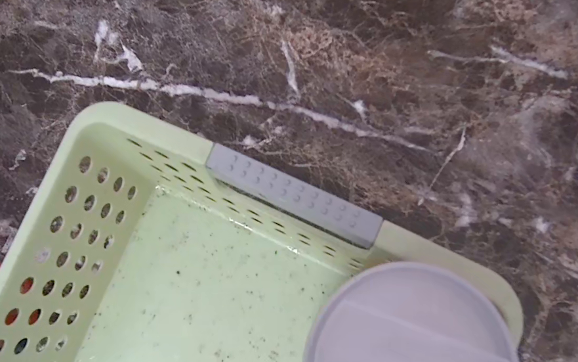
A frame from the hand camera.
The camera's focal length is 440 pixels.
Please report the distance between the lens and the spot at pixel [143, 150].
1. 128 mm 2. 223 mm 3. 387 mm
2
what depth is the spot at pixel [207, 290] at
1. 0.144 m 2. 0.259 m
2
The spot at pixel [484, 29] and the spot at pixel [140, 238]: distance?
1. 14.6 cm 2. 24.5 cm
2
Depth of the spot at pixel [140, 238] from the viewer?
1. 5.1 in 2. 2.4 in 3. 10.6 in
3
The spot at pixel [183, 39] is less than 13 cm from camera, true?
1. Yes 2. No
2
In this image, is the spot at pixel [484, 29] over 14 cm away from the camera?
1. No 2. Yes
2
